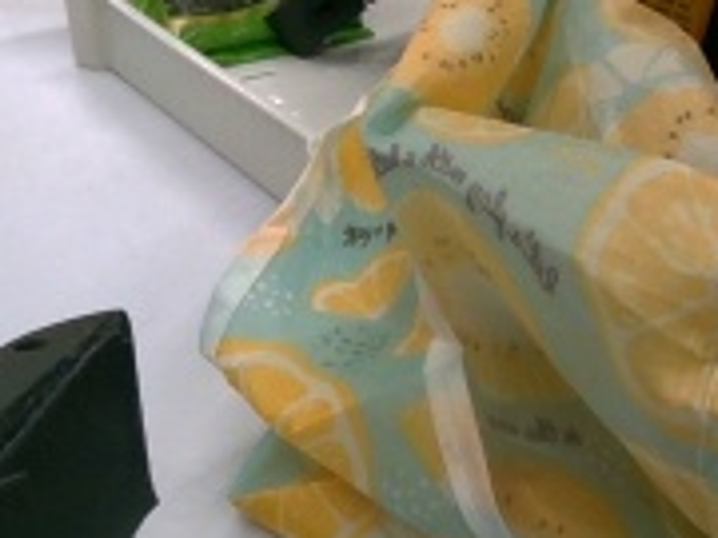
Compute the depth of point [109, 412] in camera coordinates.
Around 8.8 centimetres.
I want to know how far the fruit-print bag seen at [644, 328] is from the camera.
Looks like 13.3 centimetres.
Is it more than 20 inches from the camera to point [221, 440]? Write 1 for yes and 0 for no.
0
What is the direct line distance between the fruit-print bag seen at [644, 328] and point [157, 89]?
Looks like 25.3 centimetres.
